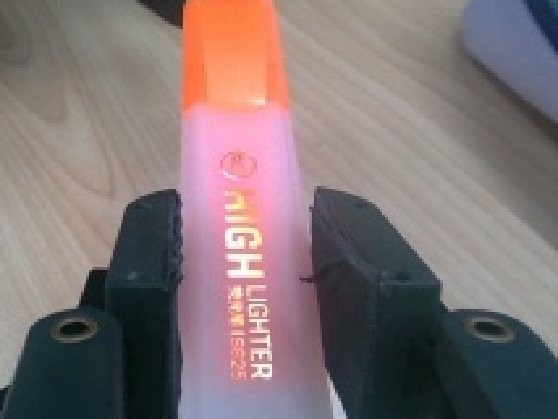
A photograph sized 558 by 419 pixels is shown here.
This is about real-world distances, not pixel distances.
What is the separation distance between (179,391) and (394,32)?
185 mm

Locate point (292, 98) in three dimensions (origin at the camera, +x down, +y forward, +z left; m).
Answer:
(-0.039, 0.203, -0.004)

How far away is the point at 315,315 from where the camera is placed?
0.088 metres

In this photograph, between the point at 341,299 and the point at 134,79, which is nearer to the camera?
the point at 341,299

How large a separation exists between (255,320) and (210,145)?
3.4 centimetres

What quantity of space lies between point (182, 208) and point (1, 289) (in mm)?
86

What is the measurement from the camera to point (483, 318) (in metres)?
0.075

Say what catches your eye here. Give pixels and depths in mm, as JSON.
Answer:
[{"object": "orange-capped highlighter", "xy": [239, 271], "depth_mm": 90}]

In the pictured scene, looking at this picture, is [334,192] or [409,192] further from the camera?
[409,192]

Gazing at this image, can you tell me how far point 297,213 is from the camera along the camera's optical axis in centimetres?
9.7

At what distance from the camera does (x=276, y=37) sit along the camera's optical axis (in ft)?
0.418

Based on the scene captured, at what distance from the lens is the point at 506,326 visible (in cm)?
7.4

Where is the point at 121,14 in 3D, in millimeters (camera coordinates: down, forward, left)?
(-81, 228, 65)

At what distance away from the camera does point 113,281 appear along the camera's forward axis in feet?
0.231

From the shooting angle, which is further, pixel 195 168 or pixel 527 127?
pixel 527 127

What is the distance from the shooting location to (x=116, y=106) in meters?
0.196

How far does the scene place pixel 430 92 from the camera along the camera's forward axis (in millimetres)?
209
